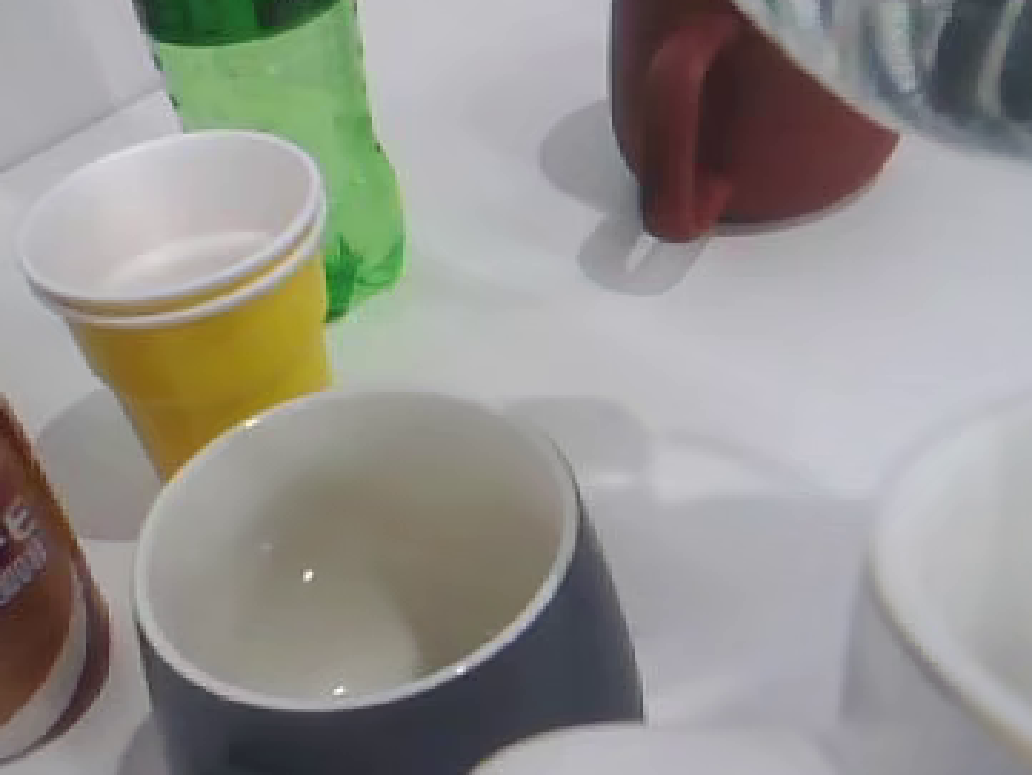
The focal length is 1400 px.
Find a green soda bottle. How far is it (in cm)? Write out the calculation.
Location: (255, 50)
Endpoints: (177, 113), (364, 72)
Size in the image = √((364 - 177)² + (113 - 72)²) = 191 px
True size ≈ 5.4 cm
Distance from the camera = focal length × true size / size in the image = 1400 × 5.4 / 191 = 39.6 cm
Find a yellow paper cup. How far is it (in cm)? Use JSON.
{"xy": [181, 290], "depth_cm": 30.6}
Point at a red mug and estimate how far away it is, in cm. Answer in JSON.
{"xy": [724, 90], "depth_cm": 39.6}
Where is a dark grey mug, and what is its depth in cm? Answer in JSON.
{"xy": [370, 604], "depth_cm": 28.6}
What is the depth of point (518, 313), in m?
0.42
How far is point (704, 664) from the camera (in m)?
0.31
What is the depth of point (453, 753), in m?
0.21
